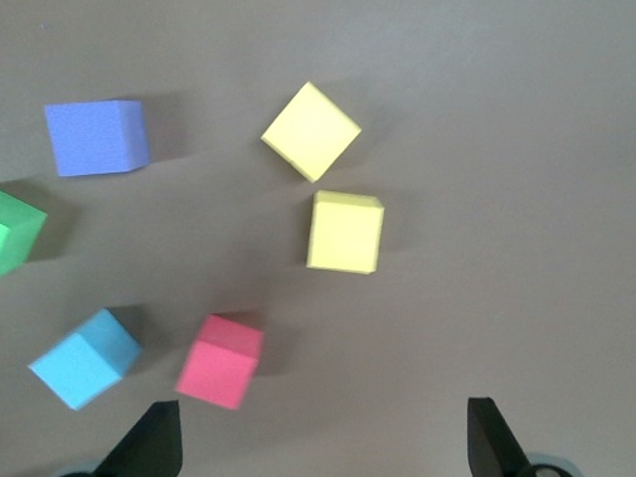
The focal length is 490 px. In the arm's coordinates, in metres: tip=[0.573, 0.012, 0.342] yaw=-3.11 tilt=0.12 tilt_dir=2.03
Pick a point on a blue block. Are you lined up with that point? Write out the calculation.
Blue block: at (97, 354)
Spot straight below the gripper: (325, 224)
Error right in the picture ~ -0.217 m
Error up in the picture ~ -0.118 m
Picture right, in the arm's axes = (cos(yaw), sin(yaw)) = (cos(-3.11), sin(-3.11)) = (-1.000, -0.032)
Picture up, in the arm's axes = (-sin(yaw), cos(yaw)) = (0.032, -1.000)
Move = error right * picture right + error up * picture up = -0.217 * (-1.000, -0.032) + (-0.118) * (0.032, -1.000) = (0.213, 0.125) m
Target = tip + move = (0.573, 0.012) + (0.213, 0.125) = (0.786, 0.137) m
Distance to move = sqrt(0.213**2 + 0.125**2) = 0.247 m
Lined up (within 0.02 m)? 0.247 >= 0.02, so no
